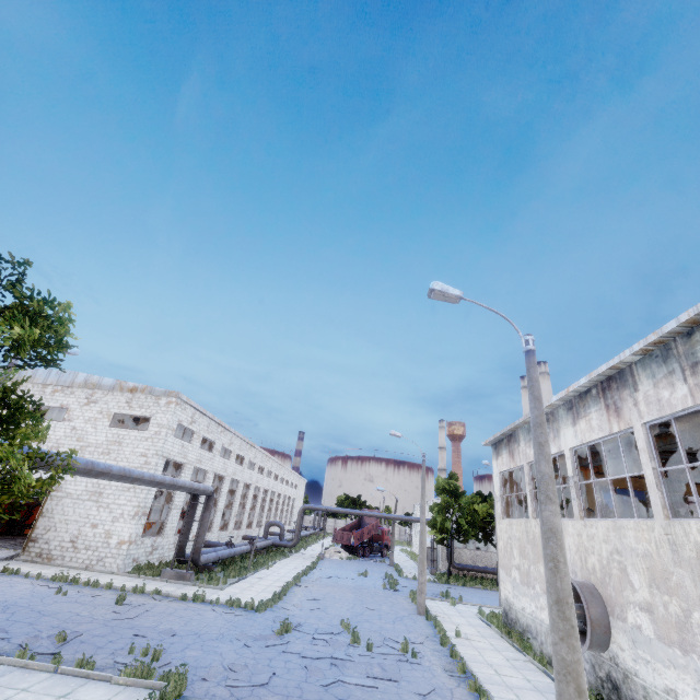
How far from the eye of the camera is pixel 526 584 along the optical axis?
55.1 feet

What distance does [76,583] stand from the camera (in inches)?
688

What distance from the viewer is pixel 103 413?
25.3m

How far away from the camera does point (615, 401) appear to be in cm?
1171

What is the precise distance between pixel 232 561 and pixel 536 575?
24.8 m

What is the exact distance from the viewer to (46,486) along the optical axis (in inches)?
280

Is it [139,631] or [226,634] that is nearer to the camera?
[139,631]

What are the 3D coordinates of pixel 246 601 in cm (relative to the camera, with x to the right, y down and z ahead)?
(-498, 1209, 1686)

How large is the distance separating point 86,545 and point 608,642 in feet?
88.0

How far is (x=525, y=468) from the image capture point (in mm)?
17938

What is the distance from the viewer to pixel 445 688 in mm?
11102

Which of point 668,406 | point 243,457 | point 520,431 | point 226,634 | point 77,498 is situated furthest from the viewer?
point 243,457

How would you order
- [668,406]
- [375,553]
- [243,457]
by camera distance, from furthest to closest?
[375,553], [243,457], [668,406]

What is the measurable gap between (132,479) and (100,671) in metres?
6.63

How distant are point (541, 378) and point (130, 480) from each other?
62.6 m

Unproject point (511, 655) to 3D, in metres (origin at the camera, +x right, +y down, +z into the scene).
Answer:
(6.84, 12.96, 14.84)

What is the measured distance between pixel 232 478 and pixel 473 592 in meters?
25.4

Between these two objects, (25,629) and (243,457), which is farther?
(243,457)

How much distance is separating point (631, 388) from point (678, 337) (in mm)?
2215

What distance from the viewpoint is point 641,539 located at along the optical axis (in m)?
10.1

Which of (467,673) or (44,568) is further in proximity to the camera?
(44,568)

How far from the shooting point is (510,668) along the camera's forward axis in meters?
13.4

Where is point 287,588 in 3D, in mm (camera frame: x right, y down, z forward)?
(-3759, 14286, 20922)
